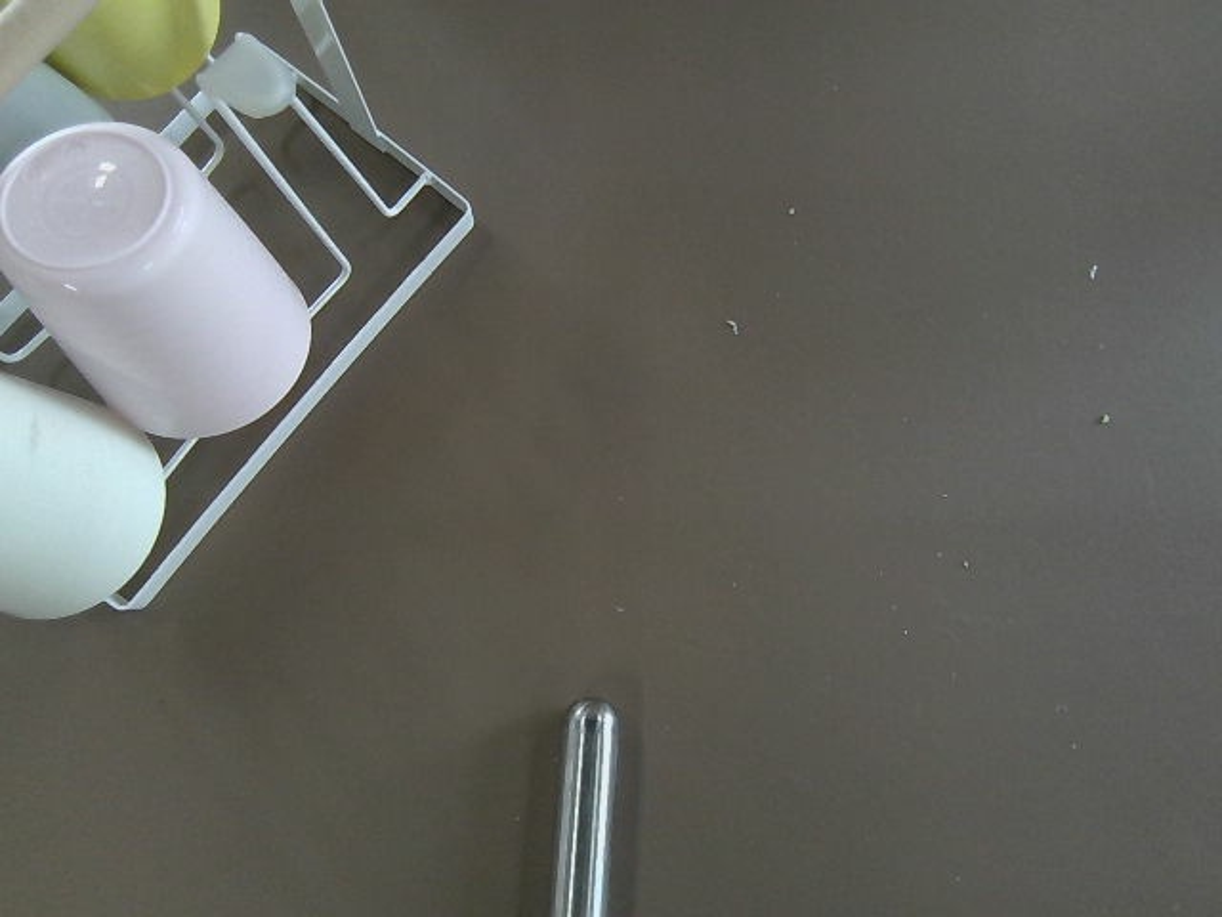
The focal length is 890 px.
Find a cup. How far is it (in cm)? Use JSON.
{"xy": [134, 262], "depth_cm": 23.8}
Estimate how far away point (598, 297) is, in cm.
41.1
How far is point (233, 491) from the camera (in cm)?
38.7
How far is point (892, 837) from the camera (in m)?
0.381
